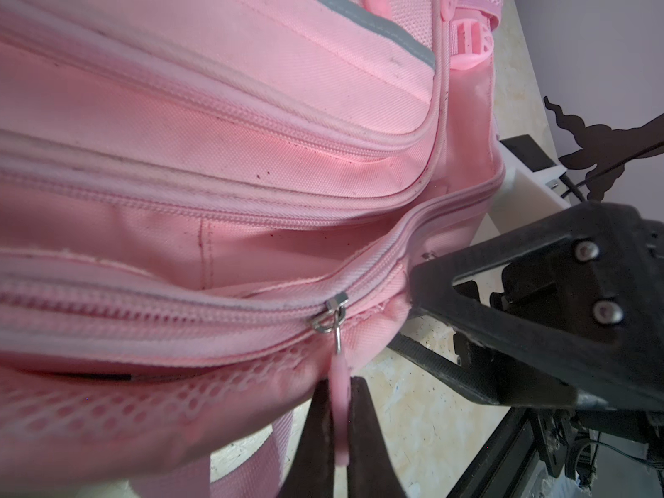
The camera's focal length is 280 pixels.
Question: quick check: the metal slider at x=333, y=312 or point x=101, y=201 closer to cam?
Answer: Point x=101, y=201

Question: point x=64, y=43 or point x=534, y=333 nearer to camera
Answer: Point x=64, y=43

Question: point x=468, y=101 further from lens than point x=615, y=69
Answer: No

Question: Need the farther of point x=372, y=78 and point x=632, y=346 from the camera.
Answer: Point x=372, y=78

Question: Between point x=64, y=43 and point x=534, y=333, how far is it?
Answer: Approx. 0.149 meters

Question: How long would a straight line from point x=615, y=69 to the metal slider at x=333, y=312 be?
Answer: Approx. 0.680 meters

